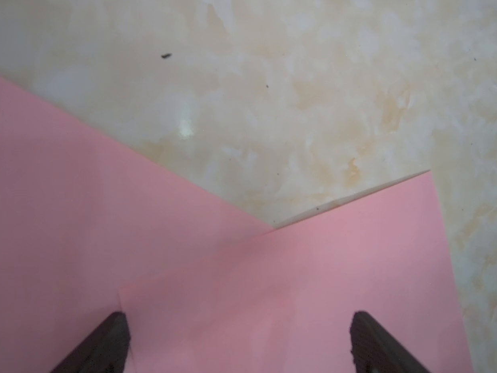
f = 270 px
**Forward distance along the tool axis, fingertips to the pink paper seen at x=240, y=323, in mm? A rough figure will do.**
14 mm.

